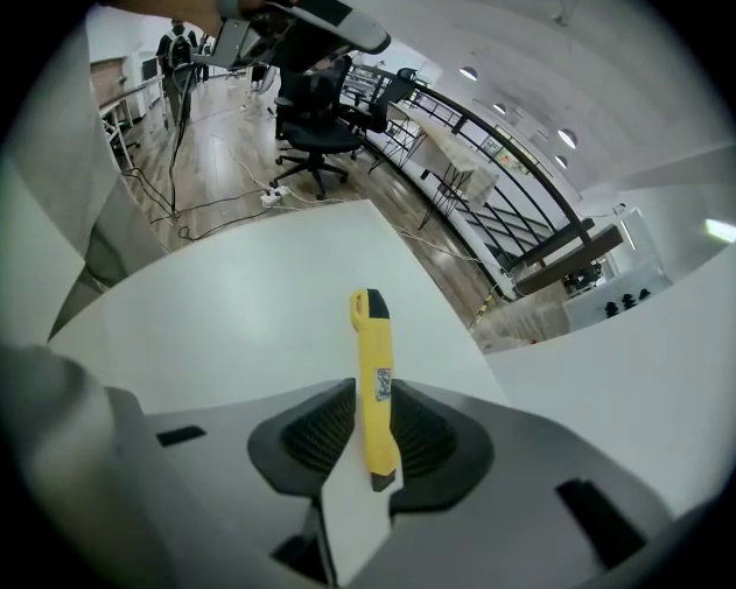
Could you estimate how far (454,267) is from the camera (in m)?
1.542

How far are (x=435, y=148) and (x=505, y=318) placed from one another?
1854 millimetres

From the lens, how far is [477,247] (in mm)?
1716

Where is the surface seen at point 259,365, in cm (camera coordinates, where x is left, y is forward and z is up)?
(8.5, 12.2, -5.6)

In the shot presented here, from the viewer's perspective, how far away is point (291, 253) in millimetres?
173

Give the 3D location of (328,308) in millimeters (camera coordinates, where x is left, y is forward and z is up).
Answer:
(37, 162, -13)

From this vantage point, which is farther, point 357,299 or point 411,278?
point 411,278

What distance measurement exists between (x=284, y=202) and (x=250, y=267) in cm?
134.9

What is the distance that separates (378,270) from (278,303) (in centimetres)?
11.2

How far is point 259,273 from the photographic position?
15.3 cm

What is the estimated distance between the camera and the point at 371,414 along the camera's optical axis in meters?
0.099

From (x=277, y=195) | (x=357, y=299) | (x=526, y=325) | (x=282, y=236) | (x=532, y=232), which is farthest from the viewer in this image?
(x=526, y=325)

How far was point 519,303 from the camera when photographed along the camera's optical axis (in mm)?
1777

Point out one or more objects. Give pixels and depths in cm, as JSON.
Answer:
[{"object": "knife", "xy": [372, 369], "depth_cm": 10.6}, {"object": "tabletop", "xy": [253, 287], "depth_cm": 14.6}]

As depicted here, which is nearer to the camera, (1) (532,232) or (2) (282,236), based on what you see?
(2) (282,236)

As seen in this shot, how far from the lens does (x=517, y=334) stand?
1.535 m

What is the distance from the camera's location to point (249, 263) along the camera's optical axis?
0.153m

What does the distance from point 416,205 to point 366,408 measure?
79.33 inches
